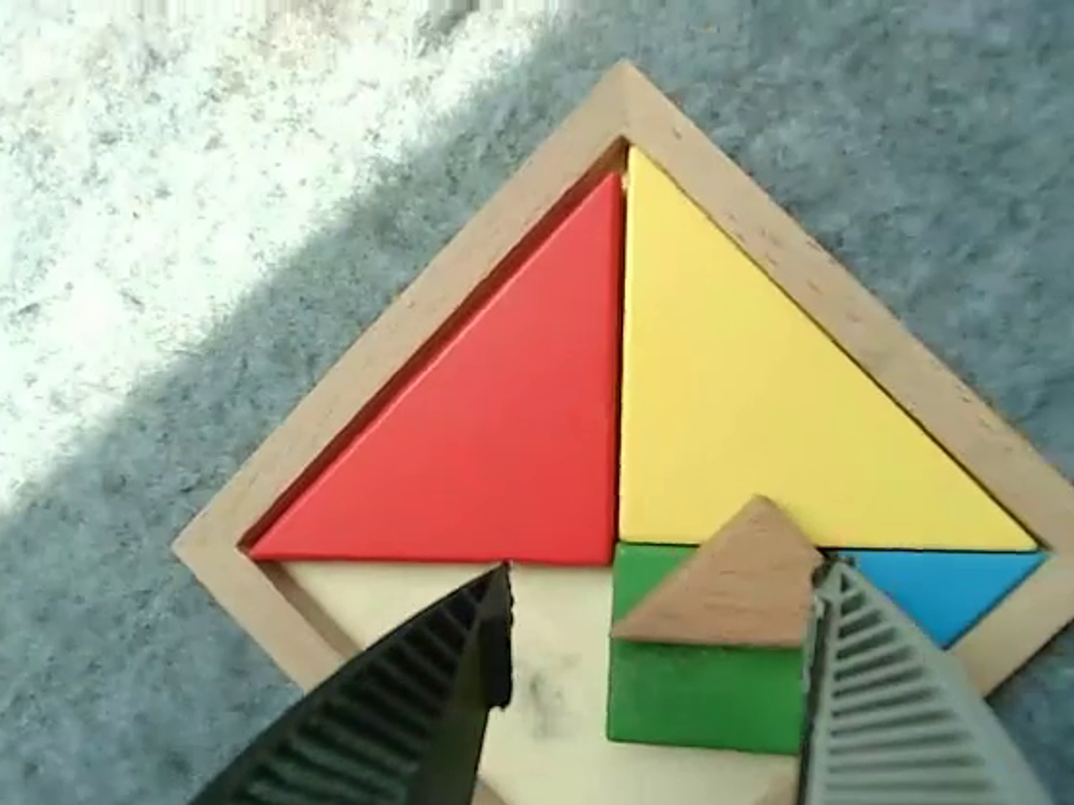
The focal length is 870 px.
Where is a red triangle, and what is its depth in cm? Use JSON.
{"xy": [515, 426], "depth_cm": 15.5}
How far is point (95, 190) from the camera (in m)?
0.176
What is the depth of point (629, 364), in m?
0.151
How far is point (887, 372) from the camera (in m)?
0.145
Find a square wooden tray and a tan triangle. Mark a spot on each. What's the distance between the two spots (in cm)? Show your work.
Square wooden tray: at (401, 349), depth ≈ 15.9 cm
Tan triangle: at (724, 579), depth ≈ 14.8 cm
Offset in the image plane ≈ 7.0 cm
Depth offset = 15.9 - 14.8 = 1.1 cm
Total distance = √(offset in the image plane² + depth offset²) = √(7.0² + 1.1²) = 7.1 cm
